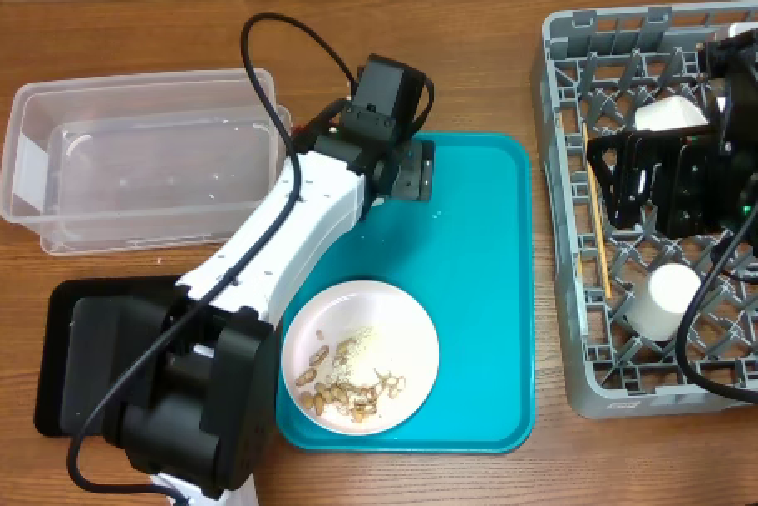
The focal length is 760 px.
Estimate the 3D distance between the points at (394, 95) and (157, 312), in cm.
30.3
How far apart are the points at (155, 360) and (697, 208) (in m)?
0.357
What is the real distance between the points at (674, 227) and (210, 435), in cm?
32.4
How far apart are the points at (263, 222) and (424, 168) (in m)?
0.315
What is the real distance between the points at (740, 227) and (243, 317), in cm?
31.0
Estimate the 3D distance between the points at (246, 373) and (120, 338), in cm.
8.5
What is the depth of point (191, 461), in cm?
47.9
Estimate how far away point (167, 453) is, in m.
0.481
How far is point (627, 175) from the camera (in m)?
0.488
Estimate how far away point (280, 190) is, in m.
0.566
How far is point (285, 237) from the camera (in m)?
0.530
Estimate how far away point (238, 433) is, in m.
0.466
